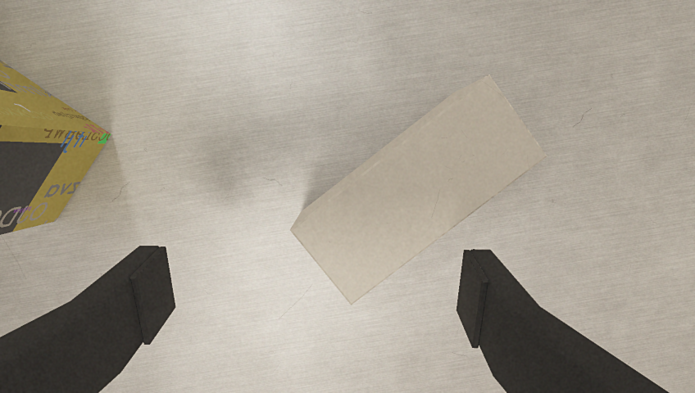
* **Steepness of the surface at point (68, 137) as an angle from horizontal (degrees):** 90°
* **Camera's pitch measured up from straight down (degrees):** 7°
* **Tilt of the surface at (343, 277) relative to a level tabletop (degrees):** 0°
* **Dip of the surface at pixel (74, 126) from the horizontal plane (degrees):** 90°
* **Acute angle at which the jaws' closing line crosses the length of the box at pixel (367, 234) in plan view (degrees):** 39°
